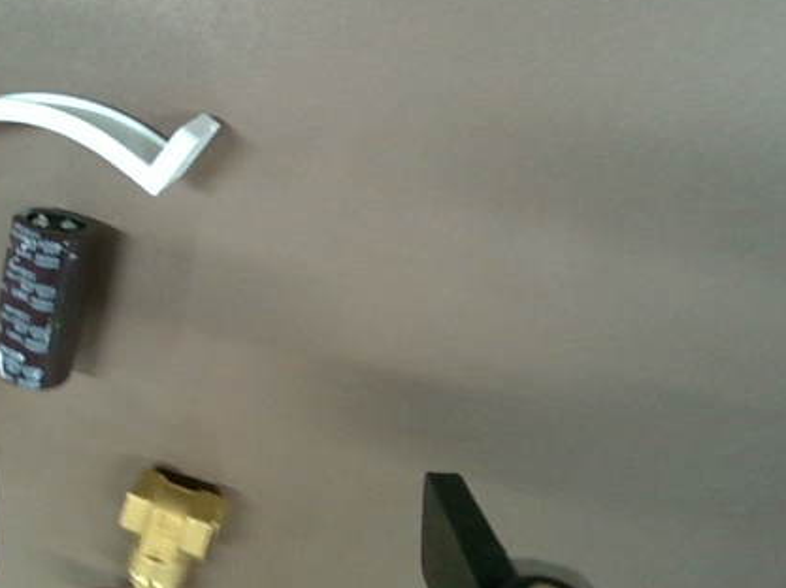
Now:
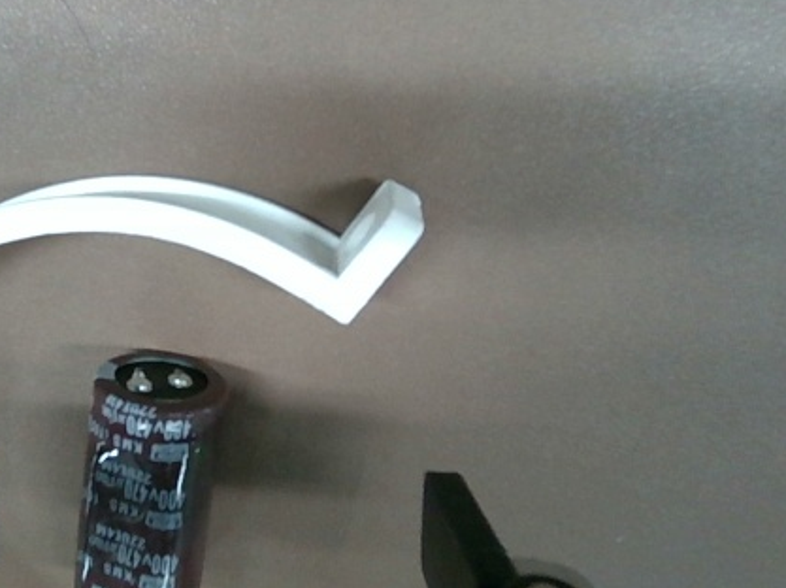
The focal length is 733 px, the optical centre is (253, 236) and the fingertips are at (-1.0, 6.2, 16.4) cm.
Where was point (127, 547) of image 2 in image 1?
[20, 320]
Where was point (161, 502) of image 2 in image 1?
[40, 292]
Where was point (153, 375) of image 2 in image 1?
[52, 220]
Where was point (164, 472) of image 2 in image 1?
[43, 273]
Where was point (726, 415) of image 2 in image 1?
[424, 273]
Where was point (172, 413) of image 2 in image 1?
[51, 238]
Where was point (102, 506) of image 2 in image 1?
[8, 292]
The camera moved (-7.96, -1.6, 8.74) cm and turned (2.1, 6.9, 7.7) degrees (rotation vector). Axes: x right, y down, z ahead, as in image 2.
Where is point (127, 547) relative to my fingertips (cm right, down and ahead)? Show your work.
Match in image 1: (20, 320)
Lens distortion: small
With the camera's turn undone = (20, 320) rotated by (-2.1, -6.9, -7.7) degrees = (-67, 390)
Disparity in x = -67 - 127 = -194 px
Pixels from centre = -67 - 253 = -320 px
Depth = (focal length * move right - pixels from centre * move ahead) / disparity = (733 * (-7.96) - (-320) * 8.74) / (-194) = (-5834.68 - (-2796.8)) / (-194) = -3037.88 / (-194) = 15.7 cm
Right of the camera = (x - centre x) * depth / focal length = (127 - 253) * 15.7 / 733 = -2.7 cm
Down from the camera = (y - centre y) * depth / focal length = (547 - 236) * 15.7 / 733 = 6.7 cm
From the fingertips = (right, down, depth) - fingertips = (-2.7, 6.7, 15.7) - (-1.0, 6.2, 16.4) = (-1.7, 0.5, -0.7) cm
Between the fingers? yes
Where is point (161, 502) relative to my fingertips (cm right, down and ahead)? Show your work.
Match in image 1: (40, 292)
Lens distortion: small
With the camera's turn undone = (40, 292) rotated by (-2.1, -6.9, -7.7) degrees = (-49, 358)
Disparity in x = -49 - 161 = -210 px
Pixels from centre = -49 - 253 = -302 px
Depth = (focal length * move right - pixels from centre * move ahead) / disparity = (733 * (-7.96) - (-302) * 8.74) / (-210) = (-5834.68 - (-2639.48)) / (-210) = -3195.2 / (-210) = 15.2 cm
Right of the camera = (x - centre x) * depth / focal length = (161 - 253) * 15.2 / 733 = -1.9 cm
Down from the camera = (y - centre y) * depth / focal length = (502 - 236) * 15.2 / 733 = 5.5 cm
From the fingertips = (right, down, depth) - fingertips = (-1.9, 5.5, 15.2) - (-1.0, 6.2, 16.4) = (-0.9, -0.7, -1.2) cm
Between the fingers? yes
